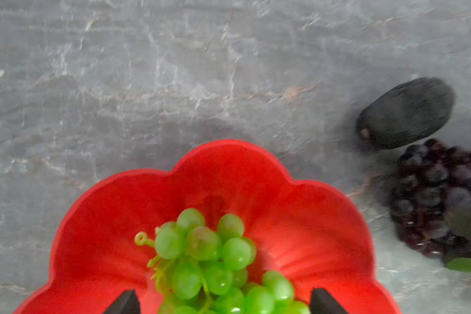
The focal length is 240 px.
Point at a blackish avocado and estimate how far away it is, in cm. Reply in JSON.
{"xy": [411, 112], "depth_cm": 20.4}
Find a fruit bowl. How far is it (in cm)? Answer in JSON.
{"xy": [305, 226], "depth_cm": 19.3}
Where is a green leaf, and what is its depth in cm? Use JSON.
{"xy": [460, 264], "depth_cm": 22.0}
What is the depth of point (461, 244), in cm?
21.5
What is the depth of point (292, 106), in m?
0.237
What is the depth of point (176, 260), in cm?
14.8
